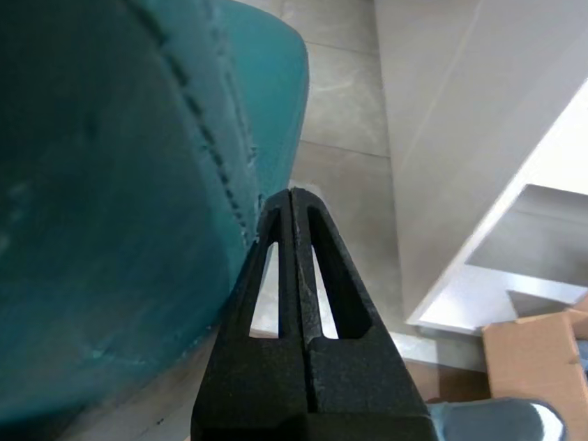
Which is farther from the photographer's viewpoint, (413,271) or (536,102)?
(413,271)

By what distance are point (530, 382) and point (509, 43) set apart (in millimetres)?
525

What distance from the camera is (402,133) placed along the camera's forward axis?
1.249m

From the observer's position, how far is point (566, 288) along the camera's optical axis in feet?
3.100

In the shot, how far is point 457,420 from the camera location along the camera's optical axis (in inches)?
28.08

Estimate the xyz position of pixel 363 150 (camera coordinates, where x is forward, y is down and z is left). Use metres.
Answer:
(1.325, -0.203, -0.196)

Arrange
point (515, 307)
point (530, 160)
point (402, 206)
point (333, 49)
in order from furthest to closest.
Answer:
point (333, 49)
point (402, 206)
point (515, 307)
point (530, 160)

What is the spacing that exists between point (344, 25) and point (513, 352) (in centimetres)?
144.6

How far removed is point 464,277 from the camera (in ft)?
2.989

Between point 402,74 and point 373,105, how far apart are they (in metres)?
0.156

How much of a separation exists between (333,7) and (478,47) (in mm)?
1206

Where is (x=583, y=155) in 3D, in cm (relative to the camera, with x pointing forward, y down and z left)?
(62.0, -8.5, -37.6)

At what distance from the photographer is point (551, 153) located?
0.558 metres

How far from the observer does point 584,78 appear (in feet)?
1.697

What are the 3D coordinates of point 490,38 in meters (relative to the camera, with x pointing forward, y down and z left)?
(0.802, -0.313, -0.336)

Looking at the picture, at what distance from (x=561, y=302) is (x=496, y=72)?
0.476 meters

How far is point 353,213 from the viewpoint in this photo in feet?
3.772

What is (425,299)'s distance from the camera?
814mm

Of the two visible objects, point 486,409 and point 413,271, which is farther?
point 413,271

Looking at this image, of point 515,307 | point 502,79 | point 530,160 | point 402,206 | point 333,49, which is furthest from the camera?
point 333,49

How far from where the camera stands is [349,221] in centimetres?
112.2

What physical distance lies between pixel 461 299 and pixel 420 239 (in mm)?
137

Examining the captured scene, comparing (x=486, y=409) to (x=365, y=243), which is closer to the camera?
(x=486, y=409)
